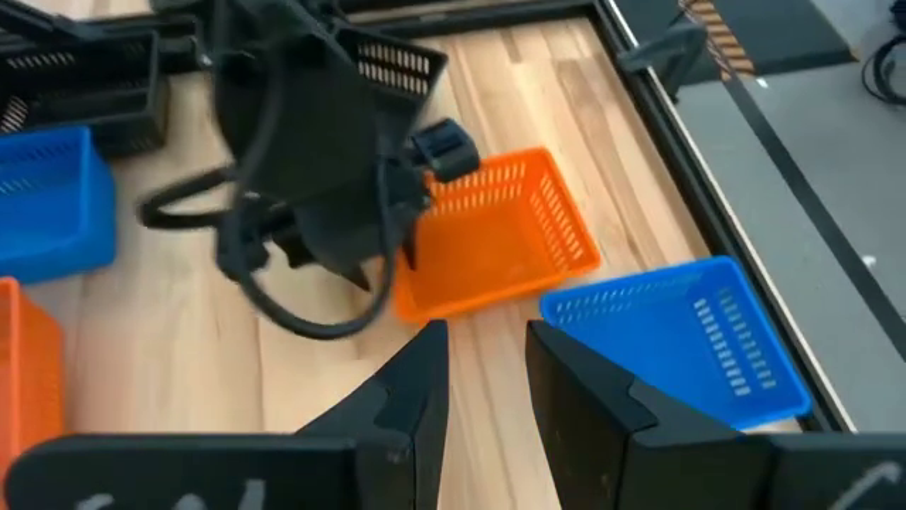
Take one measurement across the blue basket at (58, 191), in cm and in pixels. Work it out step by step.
True size ≈ 12.4 cm
Opposite edges: (58, 129), (58, 276)
Size in the image = 276 - 129 = 147 px
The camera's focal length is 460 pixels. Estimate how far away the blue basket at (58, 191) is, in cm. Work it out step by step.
Distance = focal length * true size / size in the image = 460 * 12.4 / 147 = 38.8 cm
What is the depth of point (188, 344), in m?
0.36
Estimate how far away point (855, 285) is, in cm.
133.7
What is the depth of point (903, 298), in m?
1.33
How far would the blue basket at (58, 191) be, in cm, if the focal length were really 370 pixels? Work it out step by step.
Distance = focal length * true size / size in the image = 370 * 12.4 / 147 = 31.2 cm
